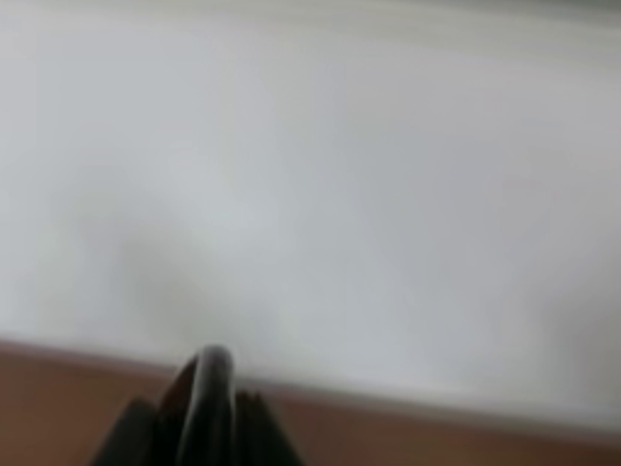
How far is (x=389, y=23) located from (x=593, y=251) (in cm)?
24.1

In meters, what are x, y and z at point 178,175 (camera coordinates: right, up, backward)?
(-0.099, 0.042, -0.574)

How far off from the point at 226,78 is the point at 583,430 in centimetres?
45.5

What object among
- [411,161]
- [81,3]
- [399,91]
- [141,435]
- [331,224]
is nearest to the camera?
[141,435]

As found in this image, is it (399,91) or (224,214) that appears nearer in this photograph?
(399,91)

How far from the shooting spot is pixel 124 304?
2.176 ft

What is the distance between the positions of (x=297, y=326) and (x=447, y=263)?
5.37 inches

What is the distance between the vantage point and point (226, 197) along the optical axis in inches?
23.13

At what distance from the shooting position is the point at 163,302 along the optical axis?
0.660 metres

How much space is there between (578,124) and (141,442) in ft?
1.684

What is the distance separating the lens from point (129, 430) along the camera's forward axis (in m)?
0.081

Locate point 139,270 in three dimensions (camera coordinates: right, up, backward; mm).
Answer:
(-140, -31, -636)

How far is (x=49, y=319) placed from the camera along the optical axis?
677mm

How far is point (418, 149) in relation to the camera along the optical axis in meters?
0.557

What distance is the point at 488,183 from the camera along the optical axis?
1.893 feet

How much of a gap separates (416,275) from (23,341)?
13.82 inches

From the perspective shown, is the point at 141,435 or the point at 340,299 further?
the point at 340,299

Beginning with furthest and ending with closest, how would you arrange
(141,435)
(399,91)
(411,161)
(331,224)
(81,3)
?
(331,224) → (411,161) → (399,91) → (81,3) → (141,435)

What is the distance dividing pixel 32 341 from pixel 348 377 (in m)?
0.283

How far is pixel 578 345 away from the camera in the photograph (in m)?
0.683

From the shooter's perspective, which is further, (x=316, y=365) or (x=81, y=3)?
(x=316, y=365)

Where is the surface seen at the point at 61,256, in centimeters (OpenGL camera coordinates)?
(-20.4, -1.9, -62.7)

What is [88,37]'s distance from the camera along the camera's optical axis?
1.650 feet
